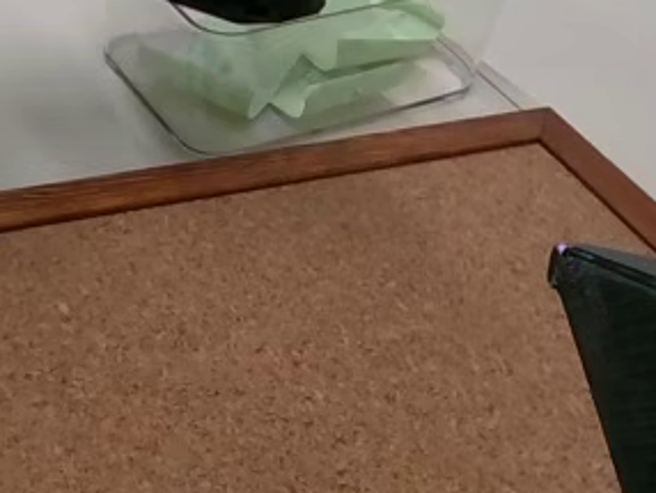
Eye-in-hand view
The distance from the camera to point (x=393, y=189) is 329 millimeters.
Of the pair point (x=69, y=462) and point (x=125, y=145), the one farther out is point (x=125, y=145).
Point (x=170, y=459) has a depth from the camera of 226 millimeters.
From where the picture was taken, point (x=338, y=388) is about 255 millimeters away.
